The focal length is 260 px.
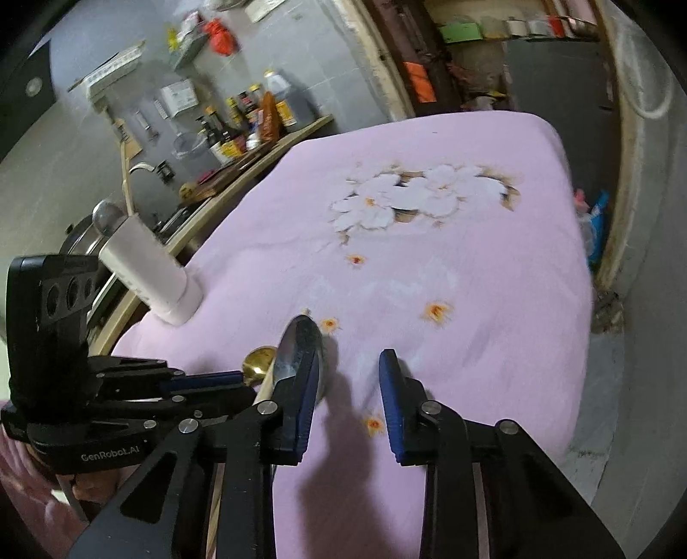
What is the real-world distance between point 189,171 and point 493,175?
3.680 feet

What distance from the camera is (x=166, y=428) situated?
0.093 m

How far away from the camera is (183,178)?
0.875 metres

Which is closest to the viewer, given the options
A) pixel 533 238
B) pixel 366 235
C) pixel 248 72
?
pixel 533 238

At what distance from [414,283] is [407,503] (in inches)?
4.58

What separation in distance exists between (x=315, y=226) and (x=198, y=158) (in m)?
1.009

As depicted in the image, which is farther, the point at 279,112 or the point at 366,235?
the point at 279,112

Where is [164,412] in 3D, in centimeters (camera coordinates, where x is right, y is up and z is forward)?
(-9.3, -6.3, 10.2)

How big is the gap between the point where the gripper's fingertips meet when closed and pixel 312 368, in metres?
0.025

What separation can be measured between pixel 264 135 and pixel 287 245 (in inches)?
29.47

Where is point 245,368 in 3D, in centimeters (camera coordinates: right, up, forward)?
(-6.5, -5.1, 16.0)

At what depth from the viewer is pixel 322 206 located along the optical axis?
0.284m

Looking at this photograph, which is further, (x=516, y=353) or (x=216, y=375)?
(x=216, y=375)

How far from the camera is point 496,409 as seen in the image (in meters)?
0.090

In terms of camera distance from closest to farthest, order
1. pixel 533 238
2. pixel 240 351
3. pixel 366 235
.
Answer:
pixel 533 238 → pixel 240 351 → pixel 366 235

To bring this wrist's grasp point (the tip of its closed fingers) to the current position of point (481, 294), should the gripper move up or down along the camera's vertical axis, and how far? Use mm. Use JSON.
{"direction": "up", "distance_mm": 34}

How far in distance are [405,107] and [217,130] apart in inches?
27.93

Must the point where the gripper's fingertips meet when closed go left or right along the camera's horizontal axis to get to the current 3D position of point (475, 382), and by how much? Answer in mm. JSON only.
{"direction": "right", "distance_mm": 56}

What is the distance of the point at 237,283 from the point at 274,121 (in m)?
0.751

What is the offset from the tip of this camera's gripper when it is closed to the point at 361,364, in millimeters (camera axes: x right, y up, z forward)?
(7, -2, 3)

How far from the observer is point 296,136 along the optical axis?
68.7cm

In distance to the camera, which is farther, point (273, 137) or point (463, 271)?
point (273, 137)

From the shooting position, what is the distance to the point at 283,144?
0.676m

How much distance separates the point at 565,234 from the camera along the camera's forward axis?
0.411 ft

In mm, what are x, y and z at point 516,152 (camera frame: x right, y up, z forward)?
(174, 140, 199)

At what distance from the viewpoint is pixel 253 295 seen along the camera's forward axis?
0.723 ft

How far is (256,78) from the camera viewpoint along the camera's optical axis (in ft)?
2.357
